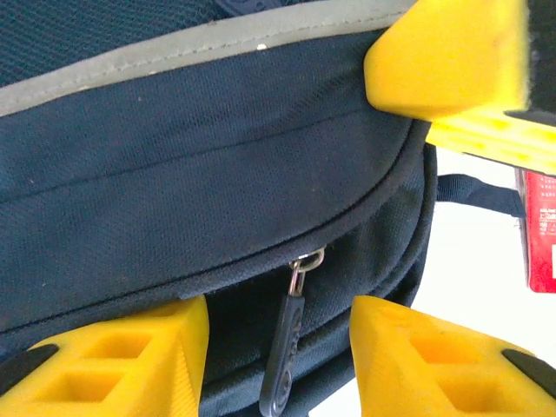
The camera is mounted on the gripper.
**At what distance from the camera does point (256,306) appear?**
0.104 metres

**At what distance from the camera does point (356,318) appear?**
0.086 metres

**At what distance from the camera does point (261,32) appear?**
0.083 metres

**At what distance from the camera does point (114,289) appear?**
0.076 metres

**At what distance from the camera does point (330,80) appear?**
0.088 metres

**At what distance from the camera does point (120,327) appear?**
0.072 metres

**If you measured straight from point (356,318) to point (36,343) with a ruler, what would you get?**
0.071 metres

